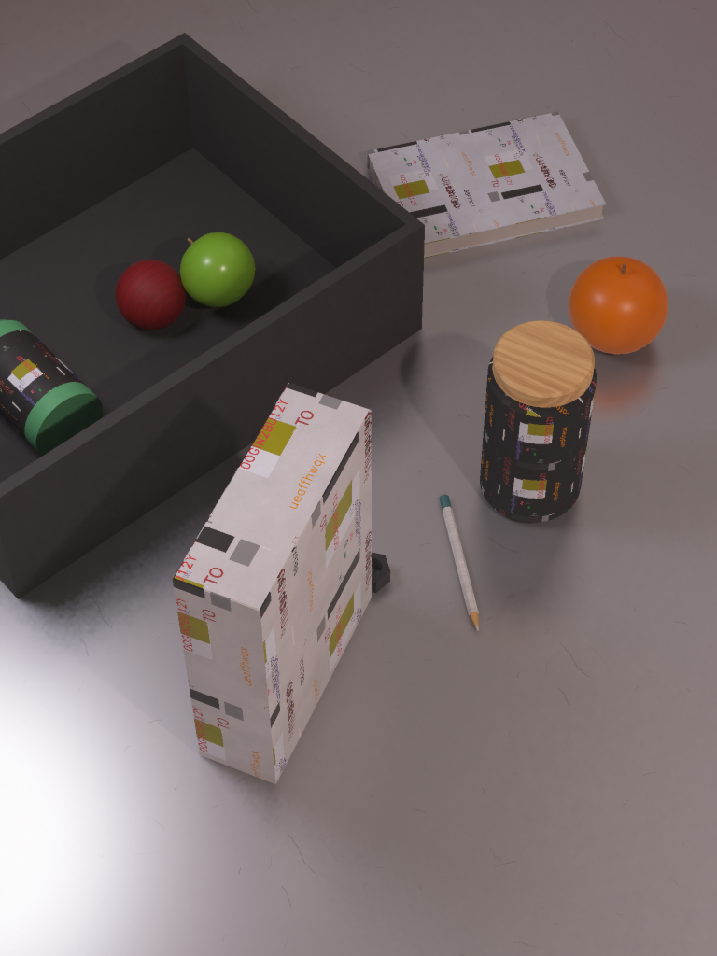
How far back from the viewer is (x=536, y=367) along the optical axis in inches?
51.49

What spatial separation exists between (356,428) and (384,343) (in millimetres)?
325

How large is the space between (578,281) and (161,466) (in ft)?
1.199

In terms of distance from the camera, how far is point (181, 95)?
1.605 meters

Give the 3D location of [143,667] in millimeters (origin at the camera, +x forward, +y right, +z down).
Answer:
(1341, -154, 135)

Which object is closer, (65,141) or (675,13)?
(65,141)

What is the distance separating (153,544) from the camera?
140.5cm

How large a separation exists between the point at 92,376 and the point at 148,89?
0.846 feet

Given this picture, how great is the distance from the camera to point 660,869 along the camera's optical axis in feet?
4.081

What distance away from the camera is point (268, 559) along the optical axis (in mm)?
1130

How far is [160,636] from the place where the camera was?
135.6cm

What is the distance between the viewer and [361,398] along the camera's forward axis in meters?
1.489

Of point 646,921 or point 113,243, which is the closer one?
point 646,921

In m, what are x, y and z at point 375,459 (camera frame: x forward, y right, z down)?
(1.452, 0.013, -0.014)

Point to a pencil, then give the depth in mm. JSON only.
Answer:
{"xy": [459, 559], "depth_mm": 1386}

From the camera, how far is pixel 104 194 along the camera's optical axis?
5.302 feet

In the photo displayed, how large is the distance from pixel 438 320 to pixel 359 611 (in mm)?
298

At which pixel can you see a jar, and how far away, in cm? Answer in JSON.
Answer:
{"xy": [537, 420], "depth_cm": 131.0}

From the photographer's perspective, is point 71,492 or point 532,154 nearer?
point 71,492
